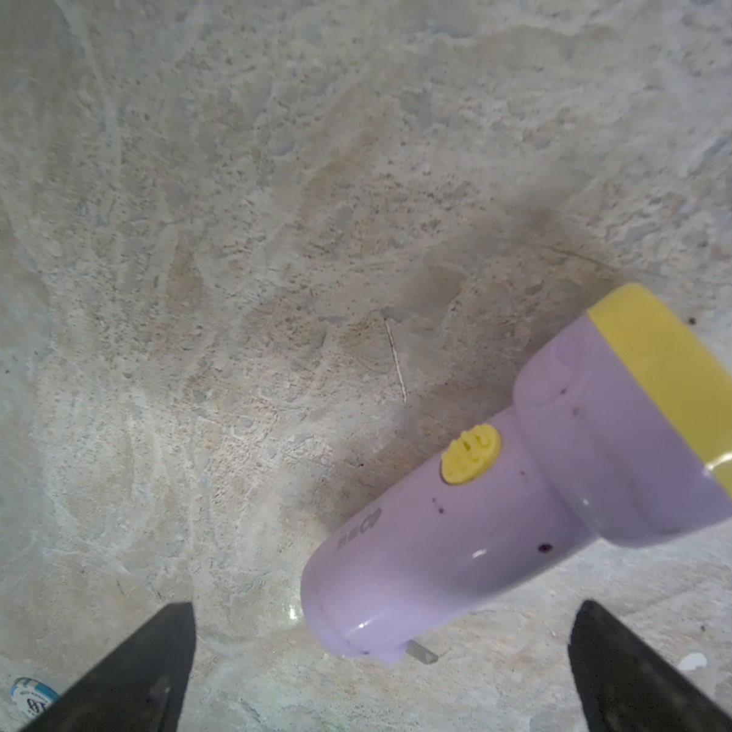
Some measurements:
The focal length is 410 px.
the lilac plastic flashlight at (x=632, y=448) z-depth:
3 inches
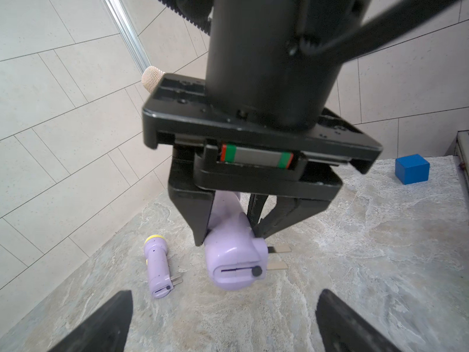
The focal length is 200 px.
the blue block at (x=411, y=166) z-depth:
11 inches
